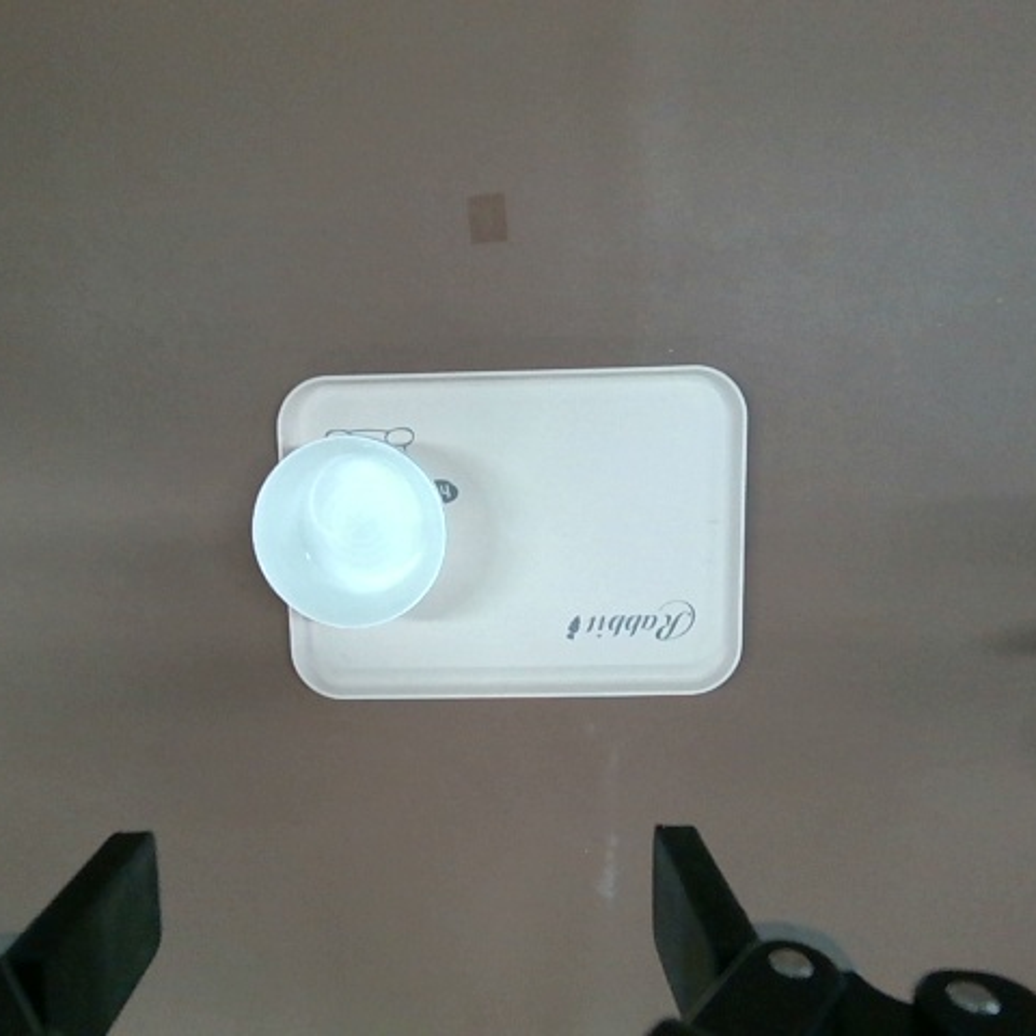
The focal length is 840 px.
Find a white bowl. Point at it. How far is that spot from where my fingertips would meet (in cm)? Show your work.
Where the fingertips would meet: pixel (409, 843), depth ≈ 16.4 cm
White bowl: pixel (348, 512), depth ≈ 54.8 cm
Forward = object depth - fingertip depth = 54.8 - 16.4 = 38.4 cm
Right of the fingertips ≈ -6.4 cm
Down from the fingertips ≈ -7.2 cm
Straight-line distance = √(forward² + right² + down²) = √(38.4² + (-6.4)² + (-7.2)²) = 39.6 cm
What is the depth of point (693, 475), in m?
0.549
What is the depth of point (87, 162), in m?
0.536
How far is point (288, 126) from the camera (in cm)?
52.8
